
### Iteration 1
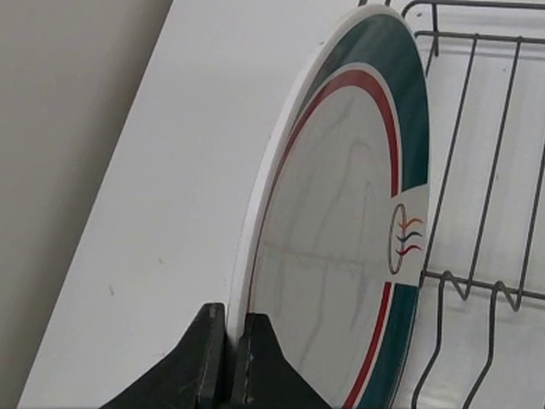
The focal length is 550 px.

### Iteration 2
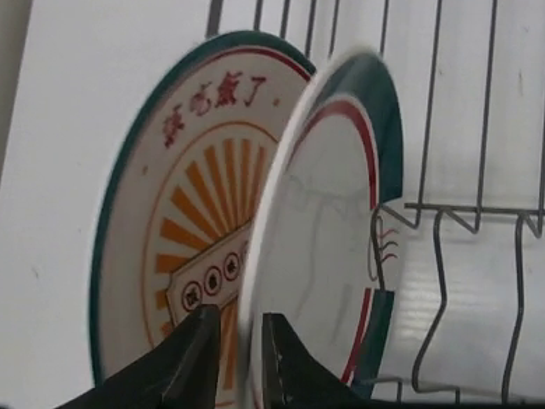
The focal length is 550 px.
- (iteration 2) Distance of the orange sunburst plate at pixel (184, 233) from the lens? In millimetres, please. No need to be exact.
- around 205 millimeters
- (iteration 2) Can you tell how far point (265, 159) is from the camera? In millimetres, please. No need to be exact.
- around 244 millimeters
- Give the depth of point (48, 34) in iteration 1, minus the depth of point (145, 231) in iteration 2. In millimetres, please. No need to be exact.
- 259 millimeters
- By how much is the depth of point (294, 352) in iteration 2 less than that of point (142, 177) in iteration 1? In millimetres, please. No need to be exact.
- 377 millimeters
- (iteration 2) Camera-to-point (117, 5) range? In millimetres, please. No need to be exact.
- around 429 millimeters
